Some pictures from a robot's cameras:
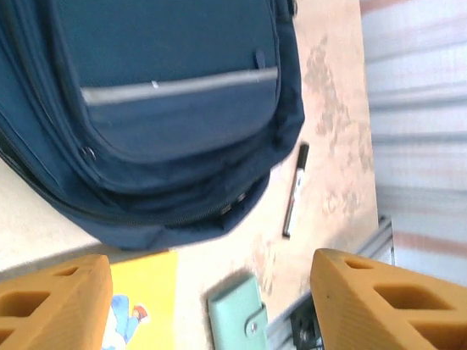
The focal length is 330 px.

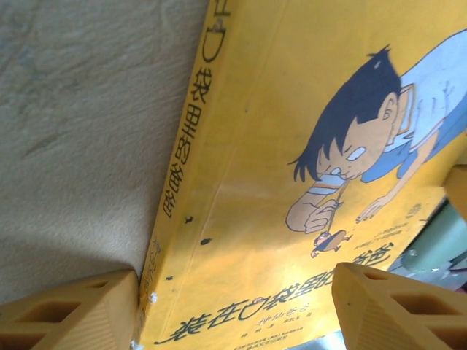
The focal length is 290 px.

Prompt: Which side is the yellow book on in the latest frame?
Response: right

